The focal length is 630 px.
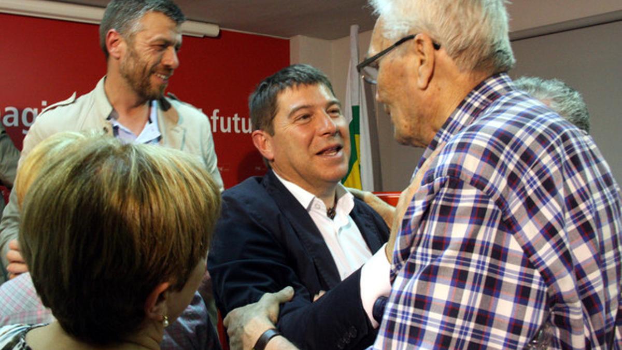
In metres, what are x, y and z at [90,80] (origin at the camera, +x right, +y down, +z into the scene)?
(-1.80, -0.77, 5.13)

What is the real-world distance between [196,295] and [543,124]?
2.97 ft

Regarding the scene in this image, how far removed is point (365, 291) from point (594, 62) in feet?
13.2

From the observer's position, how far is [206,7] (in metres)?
5.18

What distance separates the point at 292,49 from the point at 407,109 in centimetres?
550

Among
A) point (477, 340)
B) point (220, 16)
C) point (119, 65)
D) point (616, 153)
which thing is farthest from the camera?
point (220, 16)

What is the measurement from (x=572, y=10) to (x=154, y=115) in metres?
3.66

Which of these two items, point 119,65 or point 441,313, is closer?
point 441,313

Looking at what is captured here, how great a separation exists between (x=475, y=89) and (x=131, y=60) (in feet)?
5.59

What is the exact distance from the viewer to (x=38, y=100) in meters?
4.89

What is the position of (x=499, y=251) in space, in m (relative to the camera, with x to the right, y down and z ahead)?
(0.27, 0.11, 0.89)

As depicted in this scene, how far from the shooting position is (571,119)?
1.97 m

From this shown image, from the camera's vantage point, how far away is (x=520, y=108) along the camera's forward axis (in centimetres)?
100

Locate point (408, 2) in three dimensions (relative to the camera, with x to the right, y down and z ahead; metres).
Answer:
(0.18, -0.32, 1.17)

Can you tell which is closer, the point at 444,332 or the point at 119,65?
the point at 444,332

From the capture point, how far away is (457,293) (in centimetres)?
89

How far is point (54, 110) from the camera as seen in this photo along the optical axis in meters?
2.36

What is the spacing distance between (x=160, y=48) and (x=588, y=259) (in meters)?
2.00

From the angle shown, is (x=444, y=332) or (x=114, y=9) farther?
(x=114, y=9)

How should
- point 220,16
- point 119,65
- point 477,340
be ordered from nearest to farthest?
point 477,340 < point 119,65 < point 220,16

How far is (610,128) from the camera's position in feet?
15.1

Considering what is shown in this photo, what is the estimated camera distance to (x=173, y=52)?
8.54ft

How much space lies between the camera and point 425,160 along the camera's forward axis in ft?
3.66
